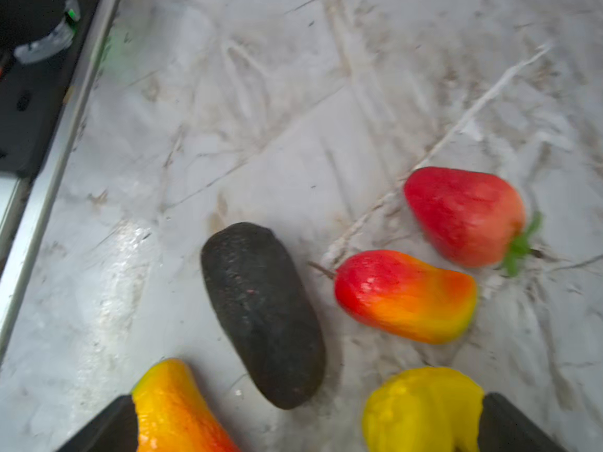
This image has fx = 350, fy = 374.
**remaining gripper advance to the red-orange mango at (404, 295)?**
8.8 cm

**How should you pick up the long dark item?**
Close your fingers gently across its narrower middle so it doesn't slip or roll.

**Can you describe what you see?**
Several colourful fruit-like objects and a dark oblong one lie on a pale marble-patterned surface, with part of a black object with a metallic edge at the upper left.

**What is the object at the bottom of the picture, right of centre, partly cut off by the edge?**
A bumpy yellow fruit-like object

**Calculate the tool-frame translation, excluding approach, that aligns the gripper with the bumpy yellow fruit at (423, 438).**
5.1 cm right, 6.6 cm down

